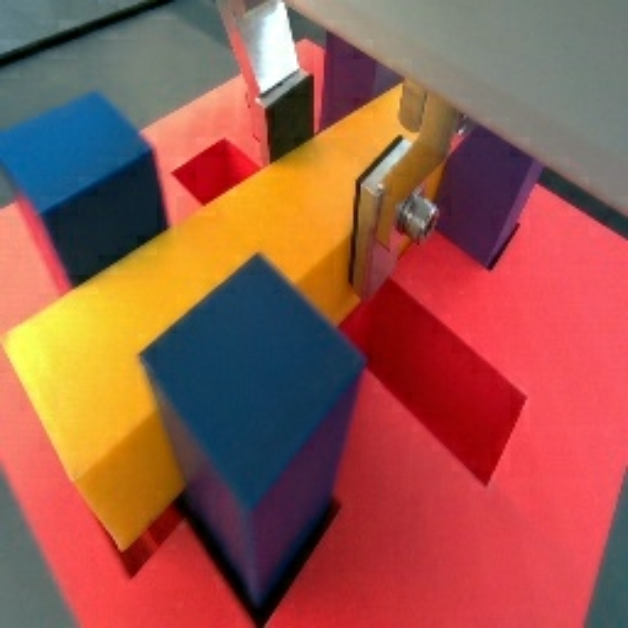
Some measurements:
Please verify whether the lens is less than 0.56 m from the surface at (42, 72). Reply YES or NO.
YES
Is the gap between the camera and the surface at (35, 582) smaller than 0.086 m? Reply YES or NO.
NO
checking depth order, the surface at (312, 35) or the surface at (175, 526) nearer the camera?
the surface at (175, 526)
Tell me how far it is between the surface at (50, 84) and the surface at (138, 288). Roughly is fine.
approximately 0.30 m
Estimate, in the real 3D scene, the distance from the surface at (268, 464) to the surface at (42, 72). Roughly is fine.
approximately 0.37 m
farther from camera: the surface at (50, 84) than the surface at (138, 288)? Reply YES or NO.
YES
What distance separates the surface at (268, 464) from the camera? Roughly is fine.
approximately 0.06 m
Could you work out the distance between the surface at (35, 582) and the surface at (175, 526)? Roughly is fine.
approximately 0.08 m
